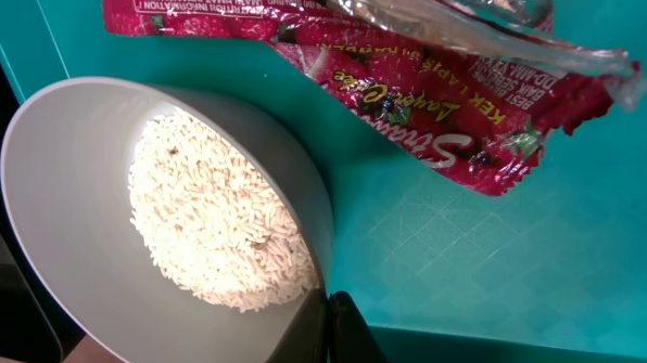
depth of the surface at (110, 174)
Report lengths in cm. 14.3 centimeters.
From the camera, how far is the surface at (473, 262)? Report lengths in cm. 12.9 centimeters.
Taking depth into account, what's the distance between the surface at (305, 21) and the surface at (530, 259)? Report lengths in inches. 4.3 inches.
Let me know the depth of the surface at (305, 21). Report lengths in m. 0.093 meters.
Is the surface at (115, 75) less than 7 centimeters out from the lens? No.
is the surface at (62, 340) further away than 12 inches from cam No.
